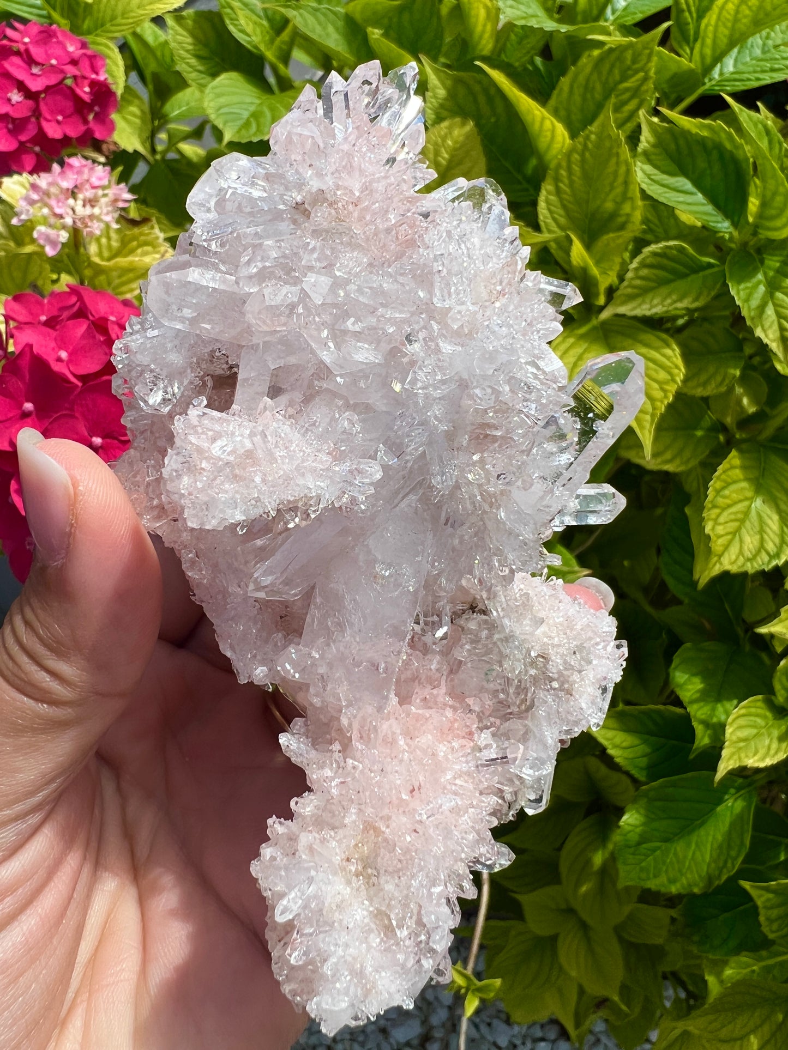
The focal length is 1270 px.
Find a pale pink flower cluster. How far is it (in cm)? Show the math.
Location: (71, 201)
Edges: (14, 223), (122, 184)
Span in pixels = √((122 - 14)² + (223 - 184)²) = 115 px
Actual span ≈ 5.0 cm
Distance = focal length · actual span / span in pixels = 1270 · 5.0 / 115 = 55.2 cm
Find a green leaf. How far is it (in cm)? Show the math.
Location: (591, 200)
Edges: (581, 290), (604, 114)
Span in pixels = √((604 - 581)² + (290 - 114)²) = 177 px
Actual span ≈ 7.0 cm
Distance = focal length · actual span / span in pixels = 1270 · 7.0 / 177 = 50.2 cm
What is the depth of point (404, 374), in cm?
38.3
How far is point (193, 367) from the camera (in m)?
0.410
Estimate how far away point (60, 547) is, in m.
0.395
